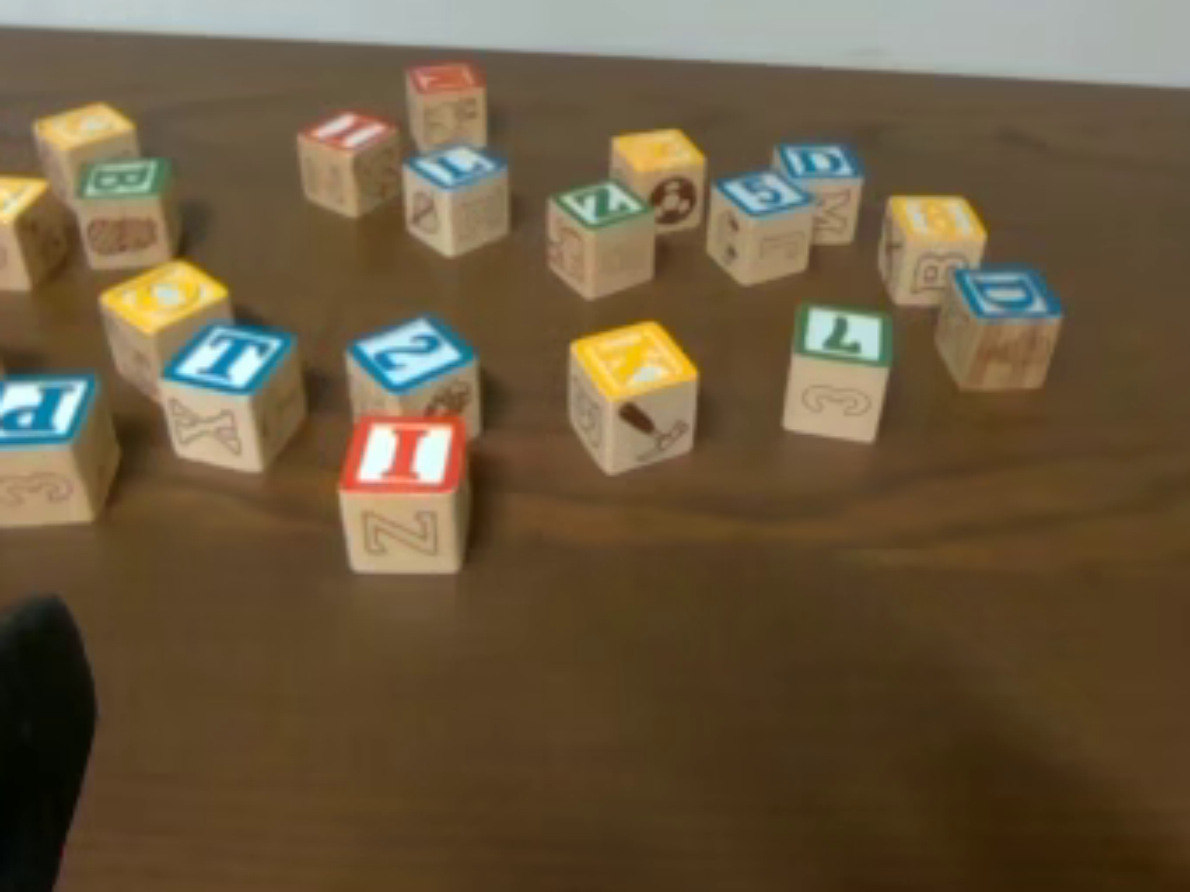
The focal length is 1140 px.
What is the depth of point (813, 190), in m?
0.434
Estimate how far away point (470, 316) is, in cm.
40.3
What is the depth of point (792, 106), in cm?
56.2
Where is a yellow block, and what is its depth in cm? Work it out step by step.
Position in the image: (176, 288)
Edge pixels: (116, 317), (208, 276)
Apparent size = √((208 - 116)² + (317 - 276)²) = 101 px
Real size ≈ 3.0 cm
Distance from the camera = focal length · real size / apparent size = 1140 · 3.0 / 101 = 33.9 cm
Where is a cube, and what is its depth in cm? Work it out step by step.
Position in the image: (635, 383)
Edge pixels: (617, 329), (650, 462)
Apparent size = √((650 - 617)² + (462 - 329)²) = 137 px
Real size ≈ 4.1 cm
Distance from the camera = focal length · real size / apparent size = 1140 · 4.1 / 137 = 34.1 cm
